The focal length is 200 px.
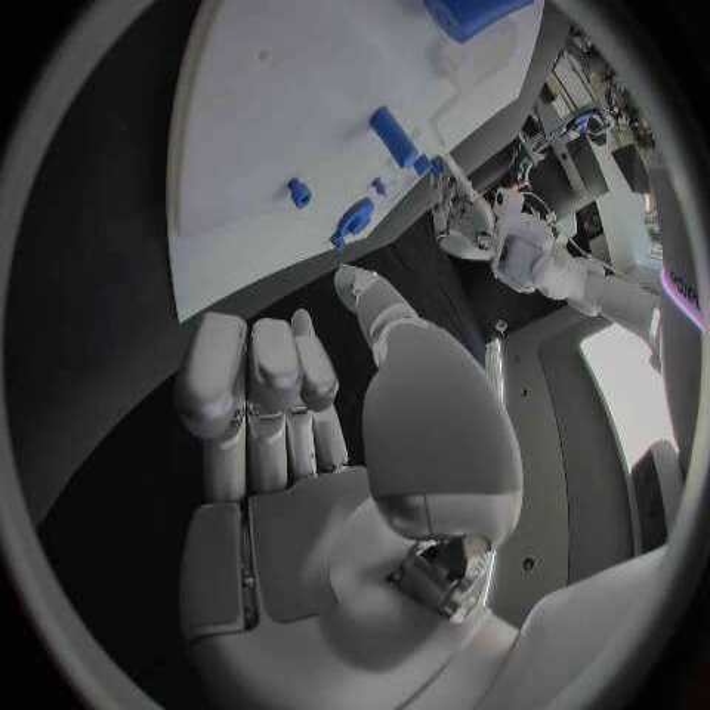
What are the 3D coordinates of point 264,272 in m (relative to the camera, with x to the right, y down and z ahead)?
(-0.105, -0.080, 0.225)

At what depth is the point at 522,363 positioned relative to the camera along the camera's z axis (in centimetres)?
190.1

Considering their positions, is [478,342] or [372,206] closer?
[372,206]

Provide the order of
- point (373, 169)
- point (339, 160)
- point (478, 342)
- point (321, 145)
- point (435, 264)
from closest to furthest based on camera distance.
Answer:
1. point (321, 145)
2. point (339, 160)
3. point (373, 169)
4. point (435, 264)
5. point (478, 342)

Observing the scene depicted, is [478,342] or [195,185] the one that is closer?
[195,185]

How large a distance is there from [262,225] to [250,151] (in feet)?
0.25

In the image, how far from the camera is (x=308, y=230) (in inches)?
8.36

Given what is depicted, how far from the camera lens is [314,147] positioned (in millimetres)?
97

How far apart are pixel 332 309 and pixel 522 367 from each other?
2.42m

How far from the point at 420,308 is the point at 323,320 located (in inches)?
34.95

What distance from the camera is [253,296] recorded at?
10.81 inches

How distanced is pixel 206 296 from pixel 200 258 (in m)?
0.06

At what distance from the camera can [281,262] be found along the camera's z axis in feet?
0.79

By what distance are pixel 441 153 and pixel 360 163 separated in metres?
0.20

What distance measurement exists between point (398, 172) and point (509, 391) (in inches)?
99.40

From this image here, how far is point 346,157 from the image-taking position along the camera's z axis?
130 millimetres

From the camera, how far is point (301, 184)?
114 millimetres

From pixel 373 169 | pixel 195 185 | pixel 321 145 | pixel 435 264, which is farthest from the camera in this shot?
pixel 435 264

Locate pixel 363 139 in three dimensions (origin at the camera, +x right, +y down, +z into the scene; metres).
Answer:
(0.011, -0.132, 0.120)

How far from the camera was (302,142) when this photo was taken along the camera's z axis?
88 mm

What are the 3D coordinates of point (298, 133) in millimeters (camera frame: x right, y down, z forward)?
(-27, -94, 80)

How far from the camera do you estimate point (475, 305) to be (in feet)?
7.90

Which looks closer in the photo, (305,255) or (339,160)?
(339,160)
